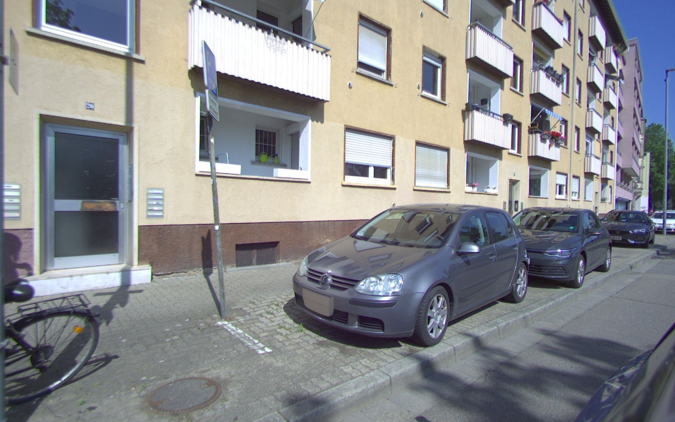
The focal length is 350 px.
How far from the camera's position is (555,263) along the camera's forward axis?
21.0 ft

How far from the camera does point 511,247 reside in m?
5.13

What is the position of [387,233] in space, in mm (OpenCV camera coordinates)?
(653, 292, 4703)

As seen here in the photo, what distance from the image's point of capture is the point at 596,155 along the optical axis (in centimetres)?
2271

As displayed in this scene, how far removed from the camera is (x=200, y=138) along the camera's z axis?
6323 millimetres

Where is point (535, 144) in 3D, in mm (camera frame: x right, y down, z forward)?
(8873, -2852, 15991)

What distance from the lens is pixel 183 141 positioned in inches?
242

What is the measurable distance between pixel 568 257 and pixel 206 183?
22.1 feet

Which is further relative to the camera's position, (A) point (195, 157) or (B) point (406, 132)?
(B) point (406, 132)

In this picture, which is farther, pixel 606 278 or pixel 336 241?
pixel 606 278

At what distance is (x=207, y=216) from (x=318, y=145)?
2.99 m

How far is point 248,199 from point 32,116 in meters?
3.44

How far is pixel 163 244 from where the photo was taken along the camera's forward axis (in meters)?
5.95

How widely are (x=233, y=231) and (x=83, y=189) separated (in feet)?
8.15

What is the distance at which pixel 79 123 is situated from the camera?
528 centimetres

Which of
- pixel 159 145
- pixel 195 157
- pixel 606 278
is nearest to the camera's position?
pixel 159 145

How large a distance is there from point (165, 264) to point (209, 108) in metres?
3.27

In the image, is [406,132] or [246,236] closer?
[246,236]

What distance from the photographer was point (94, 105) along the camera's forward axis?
5.28m

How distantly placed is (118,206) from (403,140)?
7265 mm

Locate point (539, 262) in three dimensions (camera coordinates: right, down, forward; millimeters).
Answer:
(3650, 888, 6456)

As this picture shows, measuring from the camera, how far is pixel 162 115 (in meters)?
5.89

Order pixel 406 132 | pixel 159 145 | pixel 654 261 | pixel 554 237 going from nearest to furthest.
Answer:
pixel 159 145 → pixel 554 237 → pixel 406 132 → pixel 654 261
